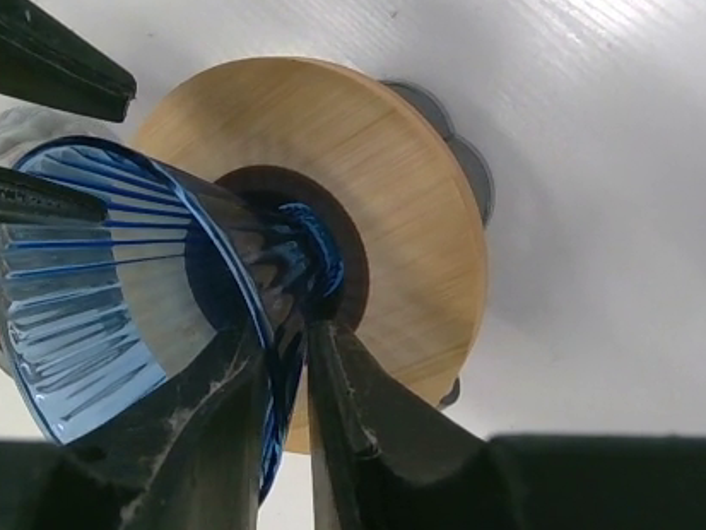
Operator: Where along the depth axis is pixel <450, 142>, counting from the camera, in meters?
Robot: 0.251 meters
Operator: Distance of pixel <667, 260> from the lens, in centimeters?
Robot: 24.5 centimeters
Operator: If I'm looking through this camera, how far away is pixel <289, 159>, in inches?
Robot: 7.2 inches
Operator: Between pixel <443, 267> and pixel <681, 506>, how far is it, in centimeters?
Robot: 14.5 centimeters
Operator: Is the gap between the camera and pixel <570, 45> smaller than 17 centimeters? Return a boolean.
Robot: False
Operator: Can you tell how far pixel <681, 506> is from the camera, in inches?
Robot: 1.3 inches
